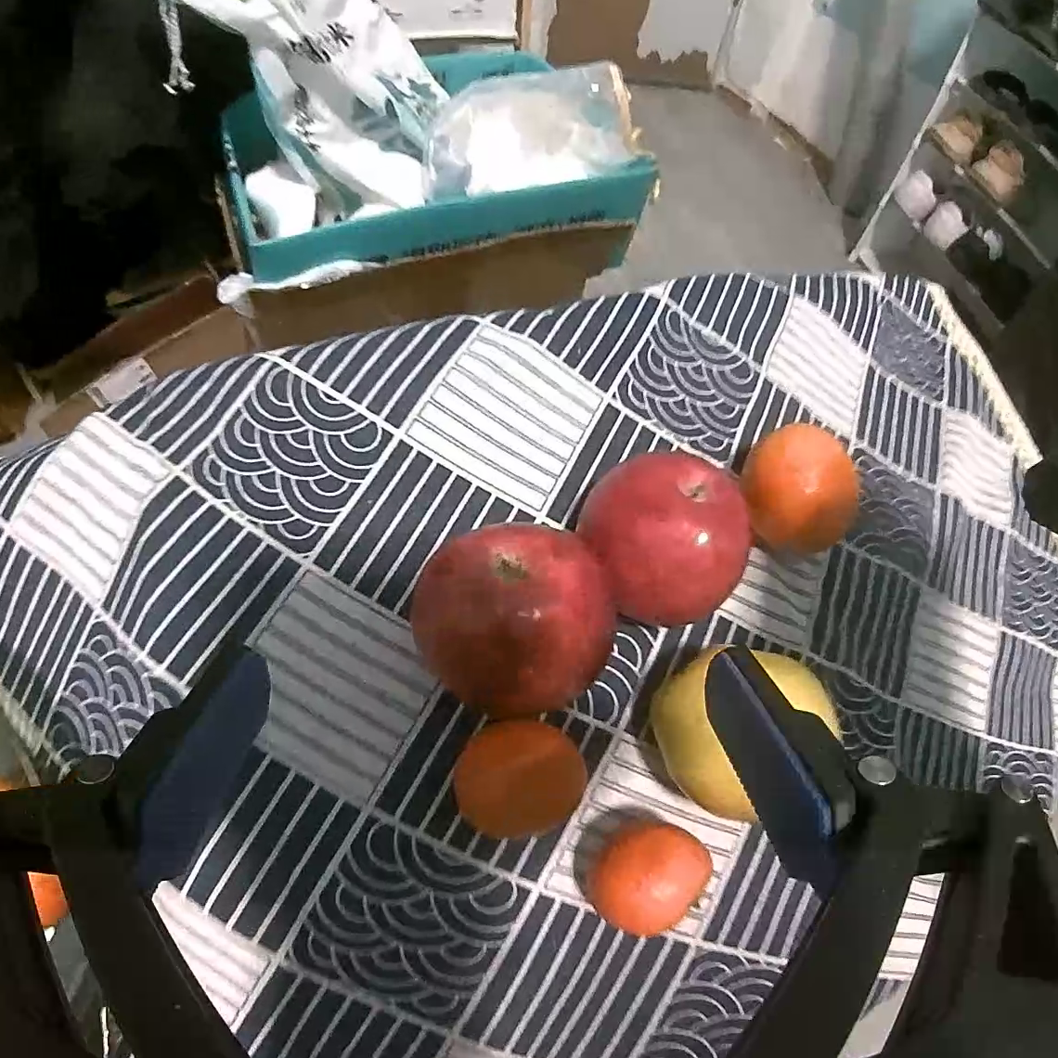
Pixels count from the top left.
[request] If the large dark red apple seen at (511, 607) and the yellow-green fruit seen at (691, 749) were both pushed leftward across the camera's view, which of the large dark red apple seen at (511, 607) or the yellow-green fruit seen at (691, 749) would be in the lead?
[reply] the large dark red apple
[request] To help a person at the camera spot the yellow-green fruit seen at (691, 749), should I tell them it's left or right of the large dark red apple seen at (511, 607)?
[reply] right
